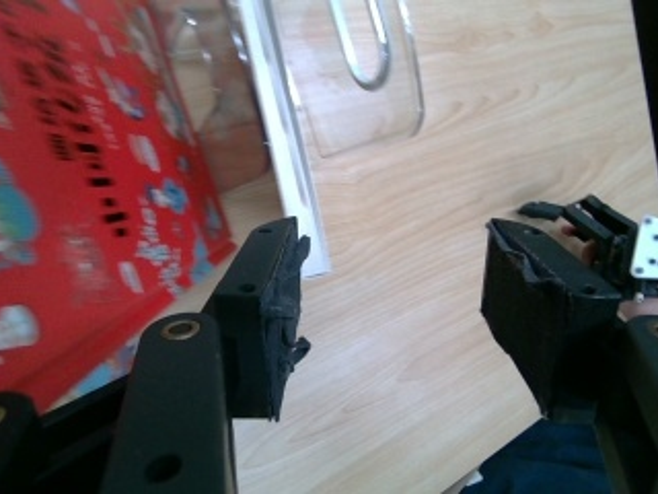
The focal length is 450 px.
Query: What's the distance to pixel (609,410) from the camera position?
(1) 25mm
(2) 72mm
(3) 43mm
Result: 2
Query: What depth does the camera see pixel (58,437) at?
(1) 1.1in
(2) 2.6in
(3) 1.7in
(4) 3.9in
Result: 2
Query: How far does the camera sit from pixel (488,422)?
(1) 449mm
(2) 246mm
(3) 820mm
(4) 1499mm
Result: 1
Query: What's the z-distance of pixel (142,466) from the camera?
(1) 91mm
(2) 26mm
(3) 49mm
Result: 3
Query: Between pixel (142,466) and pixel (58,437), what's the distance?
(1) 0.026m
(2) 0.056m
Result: 1
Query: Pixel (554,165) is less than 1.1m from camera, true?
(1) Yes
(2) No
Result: 1
